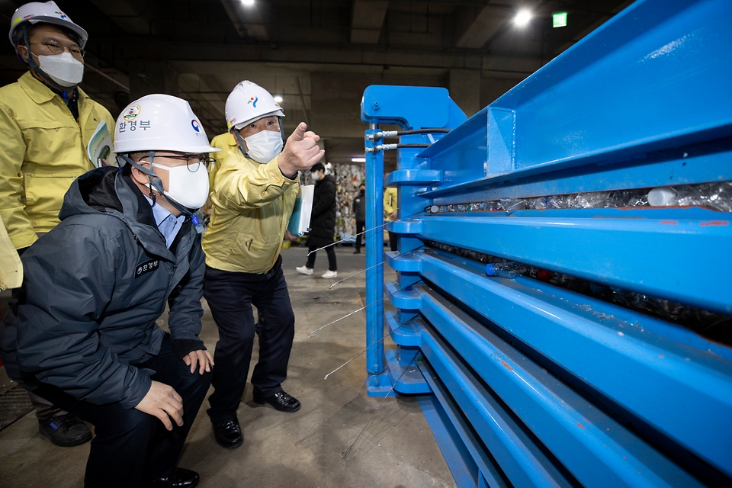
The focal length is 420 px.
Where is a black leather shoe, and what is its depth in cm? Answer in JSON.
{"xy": [65, 430], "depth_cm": 170.6}
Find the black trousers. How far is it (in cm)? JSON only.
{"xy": [242, 335], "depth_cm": 169.0}
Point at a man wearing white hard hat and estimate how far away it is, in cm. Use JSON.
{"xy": [252, 255], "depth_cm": 168.6}
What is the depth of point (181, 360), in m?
1.48
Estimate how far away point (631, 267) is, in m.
0.73
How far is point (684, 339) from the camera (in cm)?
73.9
